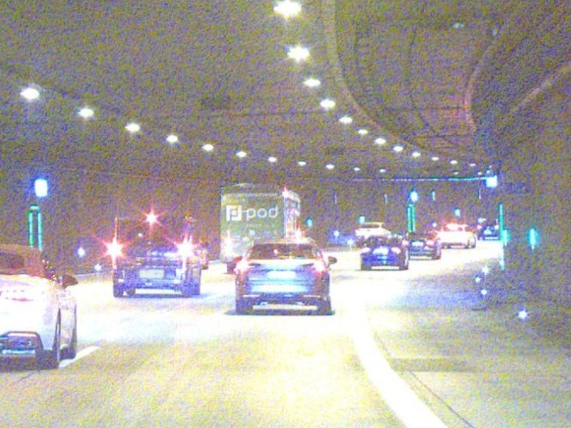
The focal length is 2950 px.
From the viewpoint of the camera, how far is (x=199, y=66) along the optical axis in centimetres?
6450

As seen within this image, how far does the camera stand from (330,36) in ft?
183

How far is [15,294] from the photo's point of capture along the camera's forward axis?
30.8 metres

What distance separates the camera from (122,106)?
78690mm

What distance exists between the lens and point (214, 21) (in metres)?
50.6
